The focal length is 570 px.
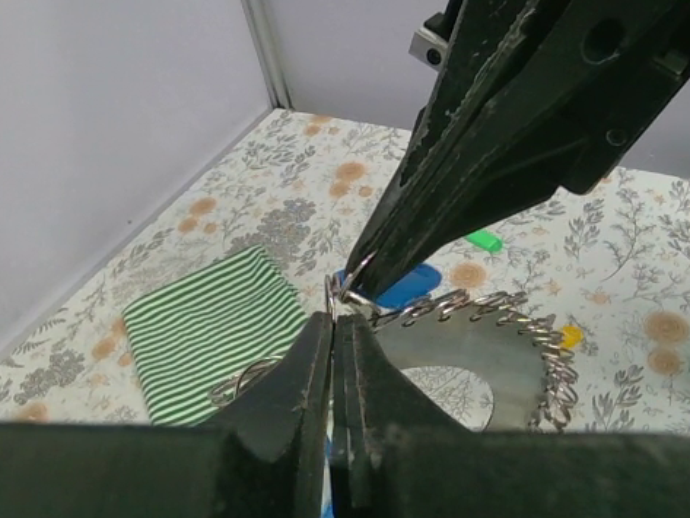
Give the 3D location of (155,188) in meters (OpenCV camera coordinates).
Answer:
(-0.288, -0.107, 0.860)

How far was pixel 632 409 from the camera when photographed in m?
0.50

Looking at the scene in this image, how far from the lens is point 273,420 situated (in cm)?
7.9

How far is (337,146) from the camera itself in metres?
0.87

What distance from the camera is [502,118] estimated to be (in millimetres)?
132

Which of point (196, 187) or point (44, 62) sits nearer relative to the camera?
point (44, 62)

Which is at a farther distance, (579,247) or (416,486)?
(579,247)

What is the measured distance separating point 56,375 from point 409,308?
610 mm

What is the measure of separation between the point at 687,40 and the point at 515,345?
0.10 metres

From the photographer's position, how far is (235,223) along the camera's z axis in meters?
0.79

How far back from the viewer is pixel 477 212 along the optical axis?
0.17 meters

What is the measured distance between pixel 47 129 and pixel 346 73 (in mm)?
459

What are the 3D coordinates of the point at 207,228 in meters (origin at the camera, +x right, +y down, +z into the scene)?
(-0.191, -0.043, 0.791)

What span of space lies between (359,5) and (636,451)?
879 mm

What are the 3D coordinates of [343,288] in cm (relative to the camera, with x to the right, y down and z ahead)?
(0.0, 0.8, 15.1)

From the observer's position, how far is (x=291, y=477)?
48mm

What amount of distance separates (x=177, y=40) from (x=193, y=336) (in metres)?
0.45

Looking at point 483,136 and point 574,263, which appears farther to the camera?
point 574,263

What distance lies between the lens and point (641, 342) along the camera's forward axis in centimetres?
54.2

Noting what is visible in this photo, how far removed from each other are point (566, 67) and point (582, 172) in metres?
0.06

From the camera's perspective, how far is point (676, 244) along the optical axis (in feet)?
2.03

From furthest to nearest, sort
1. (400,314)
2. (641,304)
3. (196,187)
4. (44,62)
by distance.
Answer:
(196,187) → (44,62) → (641,304) → (400,314)

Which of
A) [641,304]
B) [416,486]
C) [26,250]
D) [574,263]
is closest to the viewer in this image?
[416,486]
